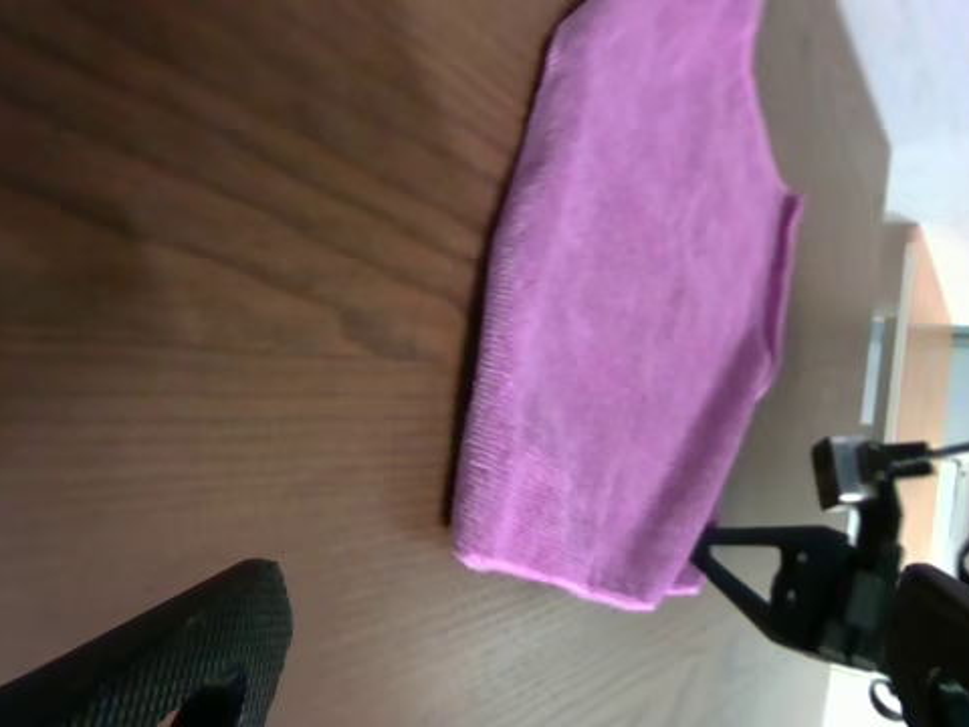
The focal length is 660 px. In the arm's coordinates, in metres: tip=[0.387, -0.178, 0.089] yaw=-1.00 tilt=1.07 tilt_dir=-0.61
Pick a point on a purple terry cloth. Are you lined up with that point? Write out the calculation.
Purple terry cloth: at (642, 245)
Where the gripper would land if lowered straight down: (199, 485)
Error right in the image ≈ 0.204 m
Error up in the image ≈ 0.064 m
Image right, in the arm's axes = (cos(yaw), sin(yaw)) = (cos(-1.00), sin(-1.00)) = (0.540, -0.841)
Image up, in the arm's axes = (-sin(yaw), cos(yaw)) = (0.841, 0.540)
Move = error right · image right + error up · image up = 0.204 · (0.540, -0.841) + 0.064 · (0.841, 0.540) = (0.164, -0.137) m
Target = tip + move = (0.387, -0.178) + (0.164, -0.137) = (0.551, -0.315) m
Length of the move = √(0.164² + (-0.137)²) = 0.214 m
Lined up (within 0.02 m)? 0.214 ≥ 0.02, so no
